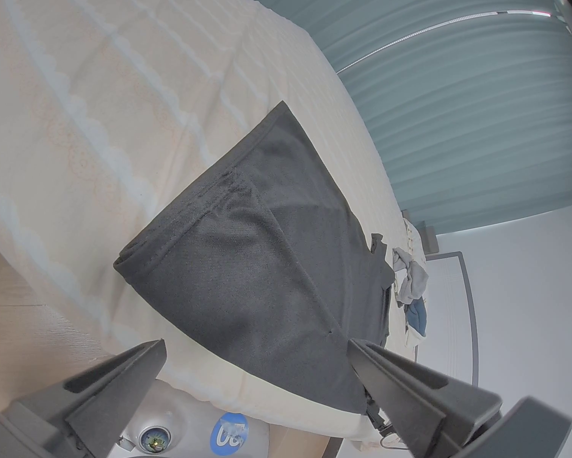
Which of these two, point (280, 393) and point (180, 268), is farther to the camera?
point (280, 393)

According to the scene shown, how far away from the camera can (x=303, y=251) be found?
0.233 metres

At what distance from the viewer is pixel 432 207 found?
5.505ft

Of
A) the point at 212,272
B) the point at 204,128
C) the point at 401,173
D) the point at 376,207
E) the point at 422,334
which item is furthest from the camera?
the point at 401,173

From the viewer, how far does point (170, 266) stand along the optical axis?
0.355ft

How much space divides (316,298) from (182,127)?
227mm

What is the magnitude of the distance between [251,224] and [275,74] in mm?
324

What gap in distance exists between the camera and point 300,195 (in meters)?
0.253

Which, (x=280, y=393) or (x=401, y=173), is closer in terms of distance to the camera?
(x=280, y=393)

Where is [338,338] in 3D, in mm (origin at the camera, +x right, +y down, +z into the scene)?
(80, 155, 255)

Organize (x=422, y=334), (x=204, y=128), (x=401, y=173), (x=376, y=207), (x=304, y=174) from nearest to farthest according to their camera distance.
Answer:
(x=204, y=128) < (x=304, y=174) < (x=376, y=207) < (x=422, y=334) < (x=401, y=173)

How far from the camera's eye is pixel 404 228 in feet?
4.583

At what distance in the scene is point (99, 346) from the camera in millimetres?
72

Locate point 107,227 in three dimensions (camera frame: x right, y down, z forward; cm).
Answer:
(-10.6, -0.4, 8.8)

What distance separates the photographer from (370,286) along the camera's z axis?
0.432 m

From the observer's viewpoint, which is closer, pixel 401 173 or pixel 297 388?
pixel 297 388

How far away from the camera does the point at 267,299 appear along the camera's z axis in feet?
0.542

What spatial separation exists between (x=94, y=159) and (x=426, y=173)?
77.57 inches

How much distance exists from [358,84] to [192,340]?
171.5 centimetres

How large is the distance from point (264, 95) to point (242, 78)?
41mm

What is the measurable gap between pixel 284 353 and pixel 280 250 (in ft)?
0.337

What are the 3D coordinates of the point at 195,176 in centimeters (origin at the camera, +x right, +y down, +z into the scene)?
(-7.2, -4.5, 14.8)

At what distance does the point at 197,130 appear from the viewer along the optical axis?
0.157 metres
